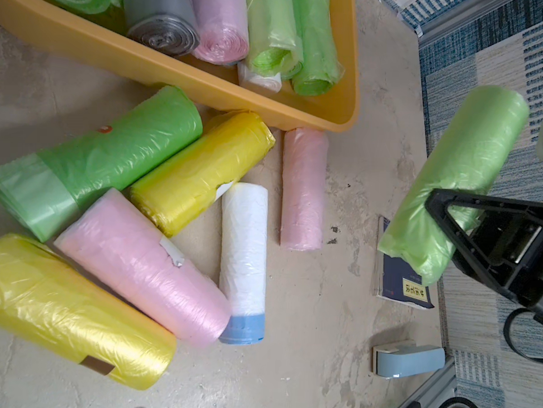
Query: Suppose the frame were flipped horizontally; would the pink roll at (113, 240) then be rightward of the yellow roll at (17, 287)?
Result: no
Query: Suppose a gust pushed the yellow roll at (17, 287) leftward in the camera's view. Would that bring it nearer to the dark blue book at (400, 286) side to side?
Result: no
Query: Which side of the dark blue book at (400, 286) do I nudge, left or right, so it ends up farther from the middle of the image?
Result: left
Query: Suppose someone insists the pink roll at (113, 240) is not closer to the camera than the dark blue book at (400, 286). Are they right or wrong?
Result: wrong
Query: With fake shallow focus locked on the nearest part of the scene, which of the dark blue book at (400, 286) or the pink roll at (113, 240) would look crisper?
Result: the pink roll
